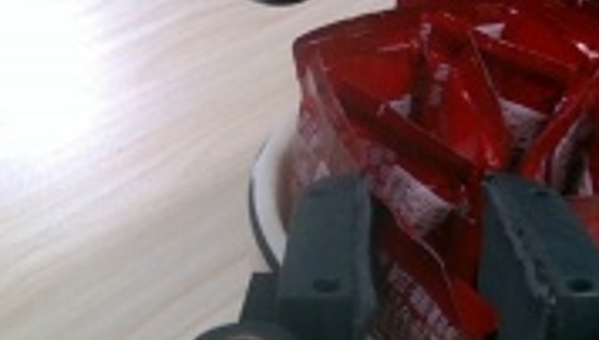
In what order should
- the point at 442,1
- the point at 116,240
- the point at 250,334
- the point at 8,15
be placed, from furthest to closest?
the point at 8,15 > the point at 116,240 > the point at 442,1 > the point at 250,334

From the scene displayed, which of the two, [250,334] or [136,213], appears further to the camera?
[136,213]

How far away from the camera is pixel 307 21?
16.24 inches

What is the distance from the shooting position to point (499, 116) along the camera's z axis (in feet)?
0.380

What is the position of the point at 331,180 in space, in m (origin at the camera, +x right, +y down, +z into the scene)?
(0.004, 0.001, 0.097)

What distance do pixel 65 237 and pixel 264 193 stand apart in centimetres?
18.8

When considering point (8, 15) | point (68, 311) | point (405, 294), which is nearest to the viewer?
point (405, 294)

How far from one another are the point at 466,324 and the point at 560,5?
8.3cm

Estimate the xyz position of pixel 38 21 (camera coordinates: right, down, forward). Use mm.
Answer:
(-135, -77, 394)

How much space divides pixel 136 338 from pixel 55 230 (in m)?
0.062

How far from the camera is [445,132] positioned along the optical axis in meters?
0.125

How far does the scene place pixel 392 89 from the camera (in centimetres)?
13.7

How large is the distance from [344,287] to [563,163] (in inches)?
2.52

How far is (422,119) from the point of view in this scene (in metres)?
0.136

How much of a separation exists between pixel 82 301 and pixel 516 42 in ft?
0.628

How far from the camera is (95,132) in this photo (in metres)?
0.336

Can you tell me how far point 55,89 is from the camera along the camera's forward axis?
0.357 meters

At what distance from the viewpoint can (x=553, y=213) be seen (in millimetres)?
86

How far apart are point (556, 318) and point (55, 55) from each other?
345 millimetres

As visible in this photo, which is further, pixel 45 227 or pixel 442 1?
pixel 45 227

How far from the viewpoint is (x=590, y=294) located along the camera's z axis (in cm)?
7.0

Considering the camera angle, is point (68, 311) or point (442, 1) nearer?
point (442, 1)

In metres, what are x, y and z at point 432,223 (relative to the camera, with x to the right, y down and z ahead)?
(0.020, 0.008, 0.107)
